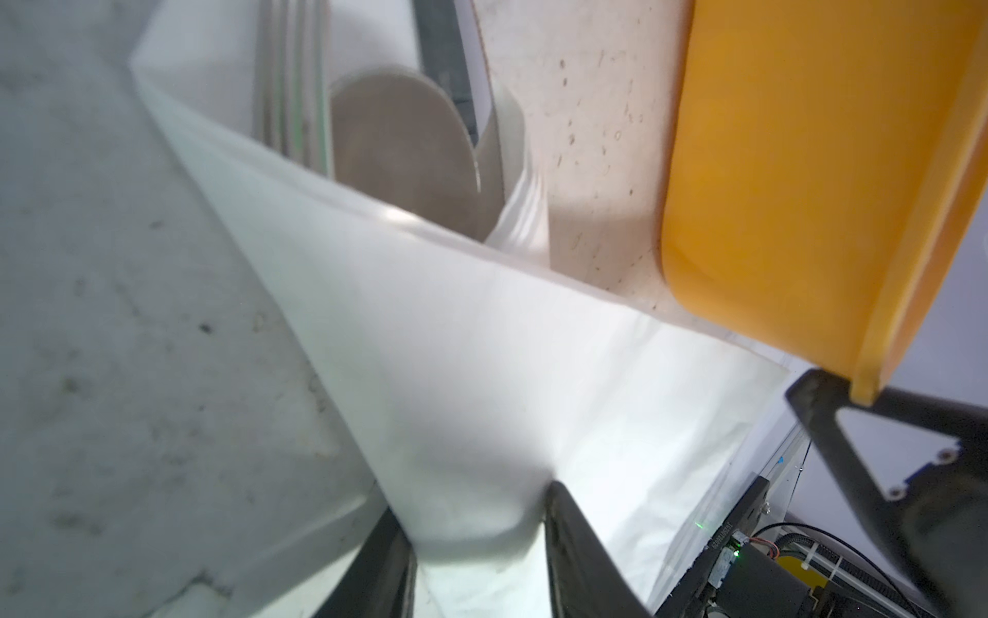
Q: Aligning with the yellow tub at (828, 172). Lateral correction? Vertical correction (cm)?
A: right by 8.8 cm, up by 7.6 cm
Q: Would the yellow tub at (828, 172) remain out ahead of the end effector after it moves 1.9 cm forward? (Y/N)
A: Y
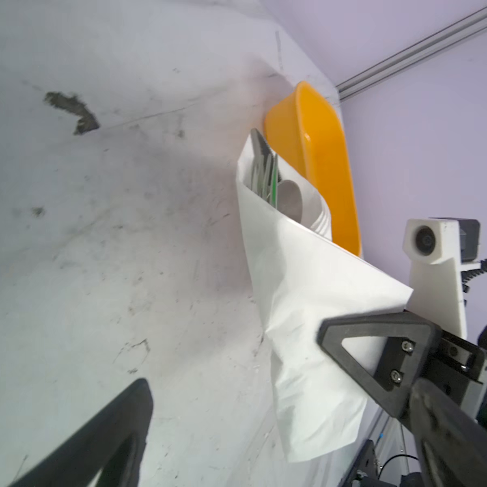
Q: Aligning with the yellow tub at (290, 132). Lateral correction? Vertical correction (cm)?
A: right by 1.2 cm, up by 4.5 cm
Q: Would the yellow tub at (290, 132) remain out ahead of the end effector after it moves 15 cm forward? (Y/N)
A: Y
